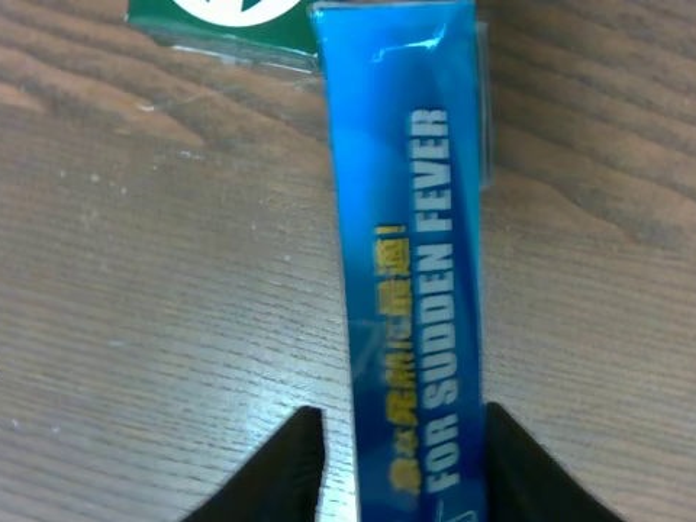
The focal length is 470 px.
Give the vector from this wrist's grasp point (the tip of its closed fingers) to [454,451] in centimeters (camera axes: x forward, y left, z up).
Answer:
(-2.4, -0.9, 0.4)

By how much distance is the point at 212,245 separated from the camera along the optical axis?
182 millimetres

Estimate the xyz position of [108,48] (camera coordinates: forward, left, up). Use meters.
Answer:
(0.180, 0.087, 0.078)

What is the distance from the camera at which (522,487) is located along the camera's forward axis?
64 millimetres

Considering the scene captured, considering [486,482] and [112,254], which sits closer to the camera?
[486,482]

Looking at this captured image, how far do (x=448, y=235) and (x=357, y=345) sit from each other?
21mm

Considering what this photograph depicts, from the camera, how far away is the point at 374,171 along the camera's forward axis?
0.068m

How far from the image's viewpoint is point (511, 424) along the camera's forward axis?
0.266 feet

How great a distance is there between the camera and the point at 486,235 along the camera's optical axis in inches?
6.74

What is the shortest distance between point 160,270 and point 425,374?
0.466 ft

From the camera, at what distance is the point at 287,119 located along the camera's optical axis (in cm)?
17.5

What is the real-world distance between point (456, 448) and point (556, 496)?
1.6 centimetres

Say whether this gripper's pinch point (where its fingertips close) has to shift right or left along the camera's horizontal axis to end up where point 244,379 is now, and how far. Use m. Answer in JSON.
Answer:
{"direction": "left", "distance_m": 0.047}

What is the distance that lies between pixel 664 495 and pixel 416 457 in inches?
6.47

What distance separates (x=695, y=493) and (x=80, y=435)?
24.2cm

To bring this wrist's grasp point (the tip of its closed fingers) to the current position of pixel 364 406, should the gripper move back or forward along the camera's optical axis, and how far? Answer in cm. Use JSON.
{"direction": "back", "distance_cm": 2.4}

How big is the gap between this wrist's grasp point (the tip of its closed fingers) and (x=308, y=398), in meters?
0.093

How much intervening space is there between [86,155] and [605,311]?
20.3cm

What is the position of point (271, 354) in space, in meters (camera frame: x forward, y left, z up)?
(0.183, 0.029, -0.036)

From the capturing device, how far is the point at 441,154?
0.068 metres

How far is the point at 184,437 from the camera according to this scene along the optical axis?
18.9cm

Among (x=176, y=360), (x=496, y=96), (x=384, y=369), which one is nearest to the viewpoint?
(x=384, y=369)

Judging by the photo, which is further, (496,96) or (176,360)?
(176,360)

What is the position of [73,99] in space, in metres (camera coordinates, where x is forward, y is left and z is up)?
(0.183, 0.101, 0.060)

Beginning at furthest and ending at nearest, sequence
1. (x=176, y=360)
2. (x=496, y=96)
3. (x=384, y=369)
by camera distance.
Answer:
(x=176, y=360)
(x=496, y=96)
(x=384, y=369)

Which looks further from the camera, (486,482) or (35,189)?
(35,189)

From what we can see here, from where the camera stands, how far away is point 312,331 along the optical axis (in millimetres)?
181
